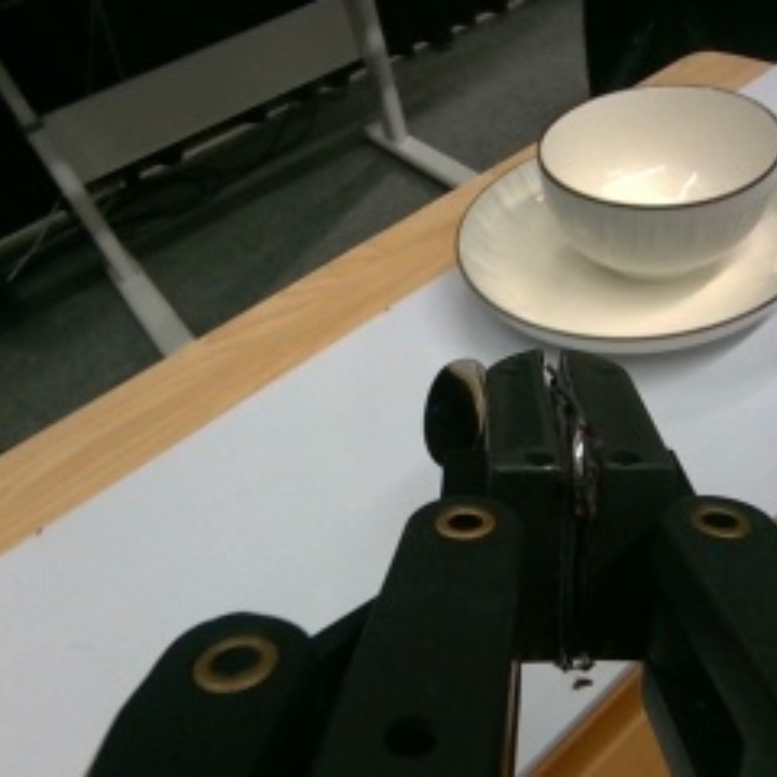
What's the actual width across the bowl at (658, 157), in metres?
0.100m
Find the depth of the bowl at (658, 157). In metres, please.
0.371m
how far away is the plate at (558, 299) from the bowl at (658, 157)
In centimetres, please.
9.5cm
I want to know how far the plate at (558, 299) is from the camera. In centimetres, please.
36.1cm
